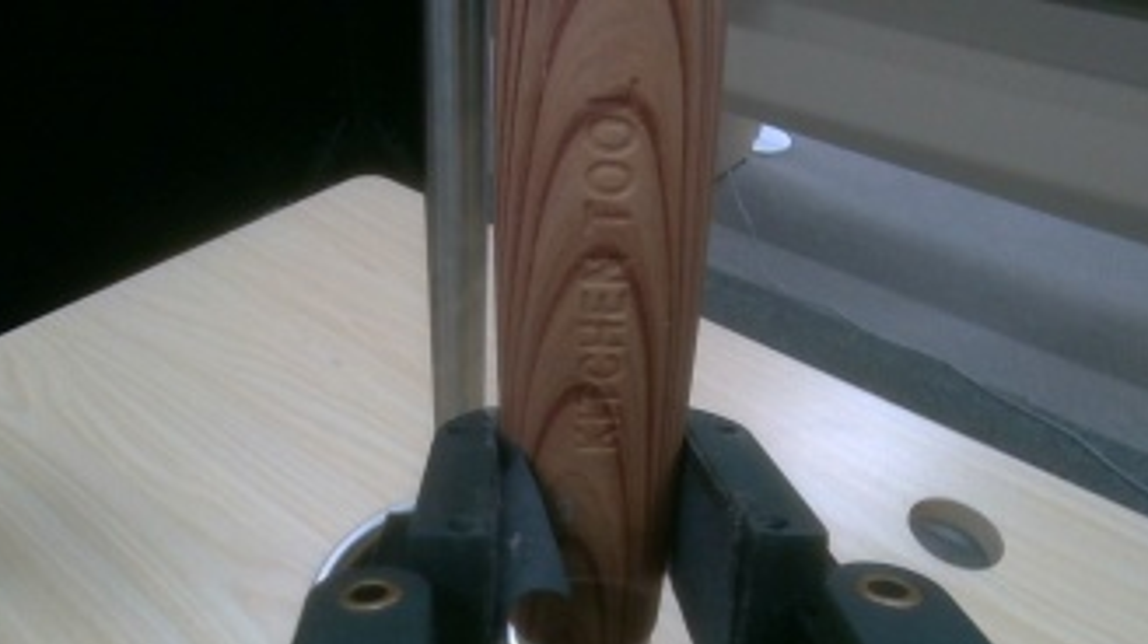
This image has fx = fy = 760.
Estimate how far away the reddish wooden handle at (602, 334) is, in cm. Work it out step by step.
Actual size ≈ 2.3 cm
Endpoints: (498, 334), (694, 334)
Size in pixels = 694 - 498 = 196 px
Depth = focal length * actual size / size in pixels = 760 * 2.3 / 196 = 8.9 cm
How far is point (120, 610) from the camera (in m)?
0.351
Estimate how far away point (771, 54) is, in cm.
148.2
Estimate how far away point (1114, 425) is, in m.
1.461
